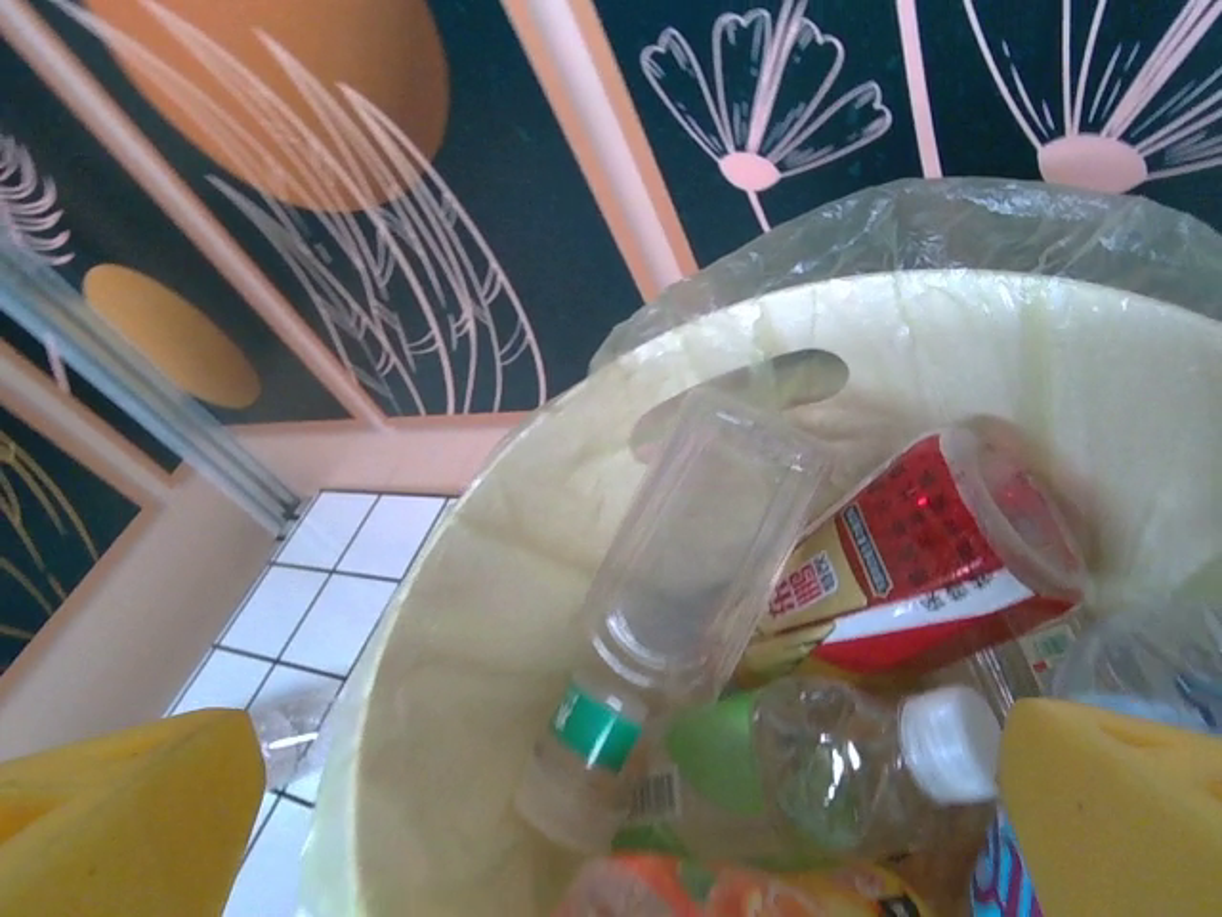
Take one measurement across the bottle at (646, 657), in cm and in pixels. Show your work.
Actual span ≈ 16.7 cm
Endpoints: (555, 841), (766, 417)
Span in pixels = √((766 − 555)² + (841 − 417)²) = 474 px
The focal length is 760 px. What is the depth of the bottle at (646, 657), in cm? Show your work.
Depth = focal length × actual span ÷ span in pixels = 760 × 16.7 ÷ 474 = 26.8 cm
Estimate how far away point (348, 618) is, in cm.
70.7
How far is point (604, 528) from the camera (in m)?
0.306
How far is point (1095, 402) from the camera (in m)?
0.234
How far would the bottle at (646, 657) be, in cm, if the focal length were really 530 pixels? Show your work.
Depth = focal length × actual span ÷ span in pixels = 530 × 16.7 ÷ 474 = 18.7 cm
